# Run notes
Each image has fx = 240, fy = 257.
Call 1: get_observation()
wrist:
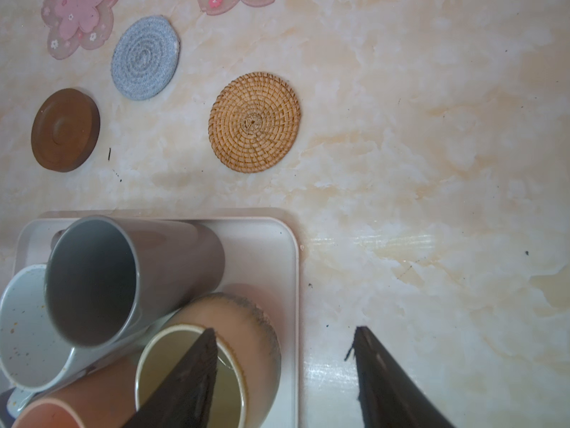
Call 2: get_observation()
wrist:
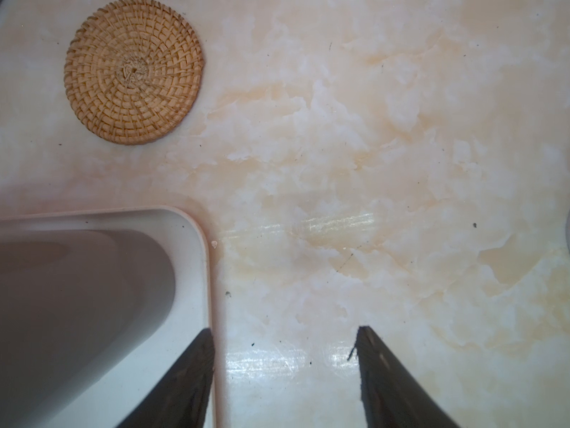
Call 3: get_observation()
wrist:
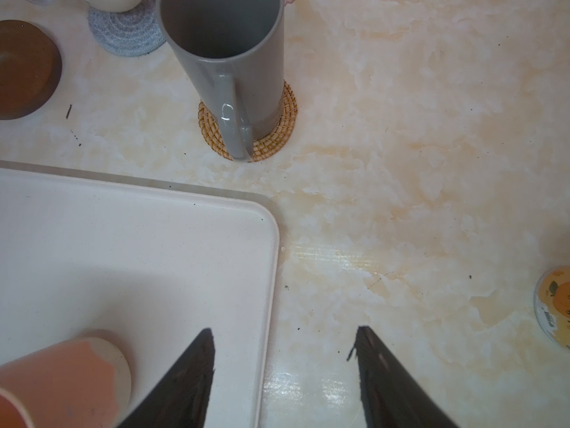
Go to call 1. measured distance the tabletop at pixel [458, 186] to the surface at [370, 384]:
0.20 metres
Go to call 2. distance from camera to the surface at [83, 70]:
0.18 metres
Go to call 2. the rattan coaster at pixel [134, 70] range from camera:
0.18 metres
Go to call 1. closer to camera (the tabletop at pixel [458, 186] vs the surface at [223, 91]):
The tabletop at pixel [458, 186]
